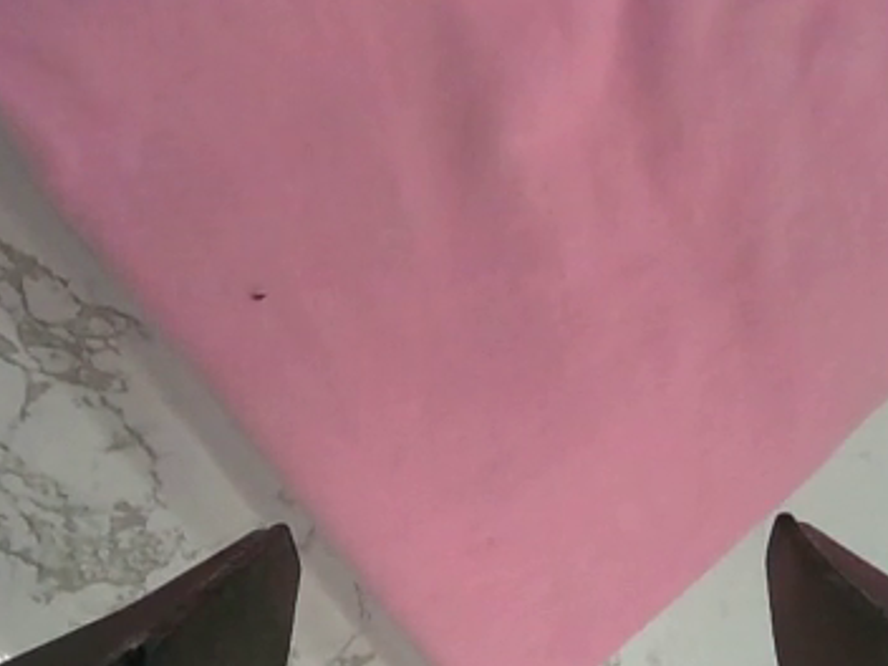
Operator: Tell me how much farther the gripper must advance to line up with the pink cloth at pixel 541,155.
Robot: around 4.6 in
